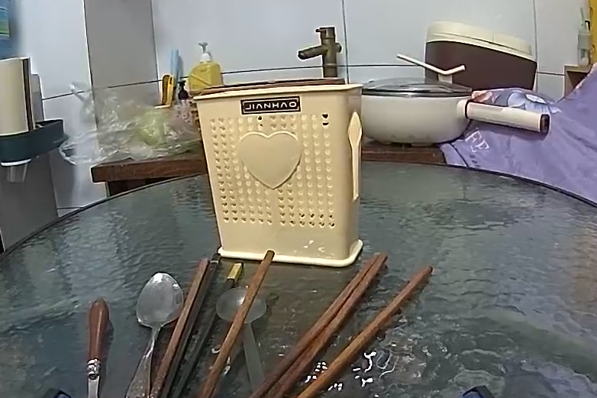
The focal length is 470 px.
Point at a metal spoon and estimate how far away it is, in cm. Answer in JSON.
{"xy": [159, 301], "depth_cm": 34.9}
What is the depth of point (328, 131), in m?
0.369
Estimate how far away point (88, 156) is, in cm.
107.3
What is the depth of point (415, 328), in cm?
31.3
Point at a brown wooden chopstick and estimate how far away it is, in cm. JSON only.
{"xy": [262, 270], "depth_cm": 37.1}
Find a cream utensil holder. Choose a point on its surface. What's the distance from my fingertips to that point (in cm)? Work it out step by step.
Where the fingertips would meet: pixel (267, 385), depth ~ 12.9 cm
Cream utensil holder: pixel (283, 149), depth ~ 38.9 cm
Ahead = object depth - fingertip depth = 38.9 - 12.9 = 26.0 cm
Right of the fingertips ~ 1.6 cm
Down from the fingertips ~ -12.6 cm
Total distance = sqrt(ahead**2 + right**2 + down**2) = sqrt(26.0**2 + 1.6**2 + (-12.6)**2) = 28.9 cm
